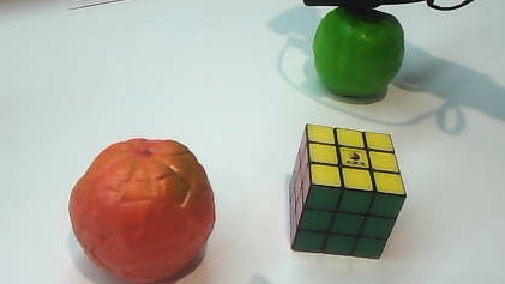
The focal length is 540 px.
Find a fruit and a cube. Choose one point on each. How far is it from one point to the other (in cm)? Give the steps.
Fruit: at (142, 206), depth ≈ 26.1 cm
Cube: at (347, 186), depth ≈ 30.9 cm
Offset in the image plane ≈ 10.3 cm
Depth offset = 30.9 - 26.1 = 4.8 cm
Distance = sqrt(offset in the image plane^2 + depth offset^2) = sqrt(10.3^2 + 4.8^2) = 11.4 cm
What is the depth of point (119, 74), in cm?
44.8
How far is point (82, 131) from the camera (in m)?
0.387
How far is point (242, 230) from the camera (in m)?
0.344
